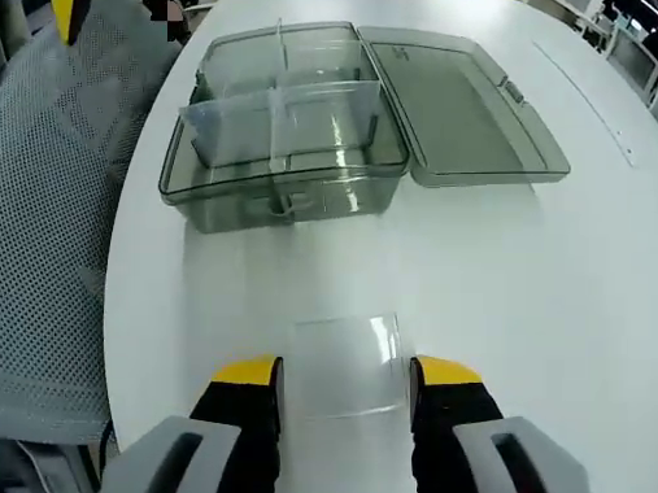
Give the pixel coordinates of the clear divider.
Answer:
(345, 366)

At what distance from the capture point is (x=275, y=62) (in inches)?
7.74

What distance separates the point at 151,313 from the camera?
0.133 meters

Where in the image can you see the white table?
(575, 297)

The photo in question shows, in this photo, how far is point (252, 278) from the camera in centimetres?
14.1

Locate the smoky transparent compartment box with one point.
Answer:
(284, 134)

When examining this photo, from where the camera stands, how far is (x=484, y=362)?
0.121m

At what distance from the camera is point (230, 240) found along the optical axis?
149 millimetres

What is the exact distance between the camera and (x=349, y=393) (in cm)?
11.9

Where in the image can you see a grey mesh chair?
(17, 258)

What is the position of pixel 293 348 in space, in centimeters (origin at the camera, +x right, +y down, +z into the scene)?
(-1.7, 5.0, 12.8)

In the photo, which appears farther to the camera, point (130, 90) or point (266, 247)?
point (130, 90)

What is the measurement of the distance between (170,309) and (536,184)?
0.265 metres

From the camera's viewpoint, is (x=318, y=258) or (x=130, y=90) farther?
(x=130, y=90)

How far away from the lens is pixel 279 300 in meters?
0.136

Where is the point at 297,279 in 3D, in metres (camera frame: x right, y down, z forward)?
(-0.016, 0.017, 0.141)

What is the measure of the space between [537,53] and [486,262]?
43.9 centimetres

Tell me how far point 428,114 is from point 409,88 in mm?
26

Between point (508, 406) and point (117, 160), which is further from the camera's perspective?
point (117, 160)

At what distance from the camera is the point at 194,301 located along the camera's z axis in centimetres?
13.6

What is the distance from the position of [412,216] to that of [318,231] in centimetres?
5.5
